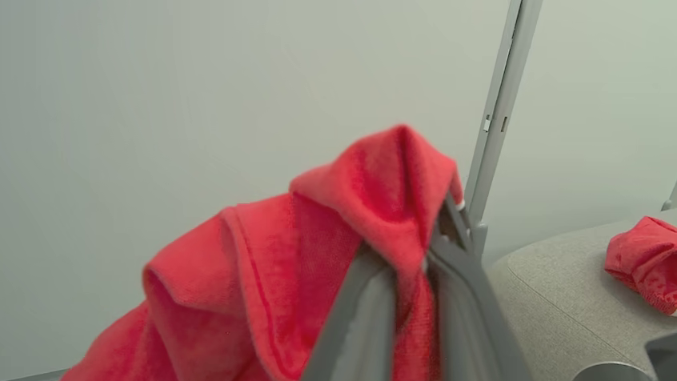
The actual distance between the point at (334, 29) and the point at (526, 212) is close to 0.675 m.
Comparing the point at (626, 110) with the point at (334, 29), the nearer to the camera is the point at (334, 29).
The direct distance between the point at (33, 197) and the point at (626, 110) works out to 1.236 m.
